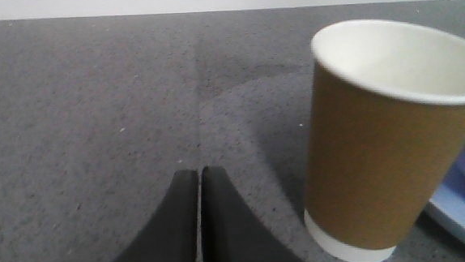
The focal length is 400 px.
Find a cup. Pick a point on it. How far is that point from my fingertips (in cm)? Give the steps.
Where the fingertips would meet: at (197, 193), depth ≈ 12.0 cm
Cup: at (388, 122), depth ≈ 18.0 cm
Ahead = object depth - fingertip depth = 18.0 - 12.0 = 6.0 cm
Right of the fingertips ≈ 8.5 cm
Down from the fingertips ≈ -1.7 cm
Total distance = √(ahead² + right² + down²) = √(6.0² + 8.5² + (-1.7)²) = 10.5 cm
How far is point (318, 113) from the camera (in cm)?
21.5
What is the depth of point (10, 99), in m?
0.389
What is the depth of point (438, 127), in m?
0.172
